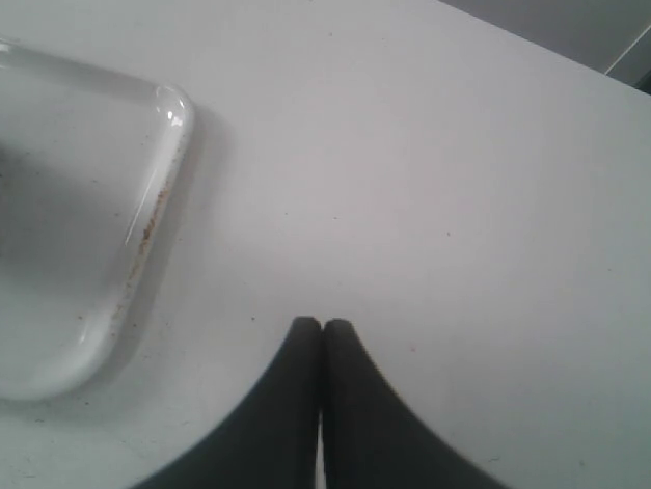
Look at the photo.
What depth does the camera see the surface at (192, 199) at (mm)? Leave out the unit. 293
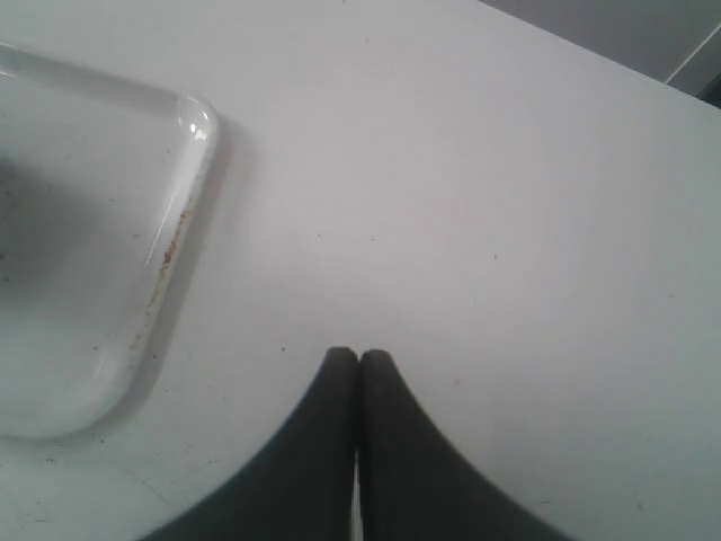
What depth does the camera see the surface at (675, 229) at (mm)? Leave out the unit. 370
